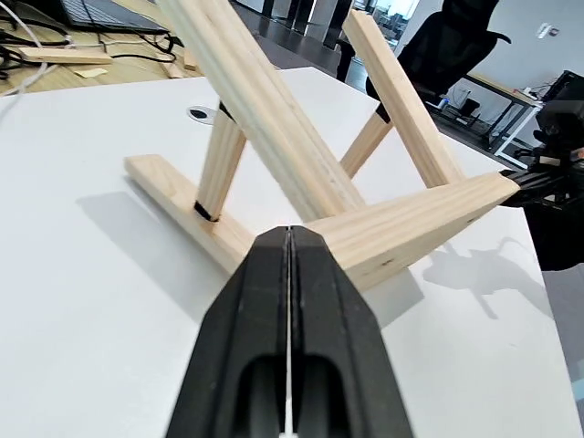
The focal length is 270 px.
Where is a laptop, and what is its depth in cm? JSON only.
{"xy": [108, 17], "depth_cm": 64.8}
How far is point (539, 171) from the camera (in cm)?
30.4
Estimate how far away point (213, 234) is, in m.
0.246
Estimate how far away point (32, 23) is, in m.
0.513
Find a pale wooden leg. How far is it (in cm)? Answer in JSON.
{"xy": [228, 139], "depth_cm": 18.5}
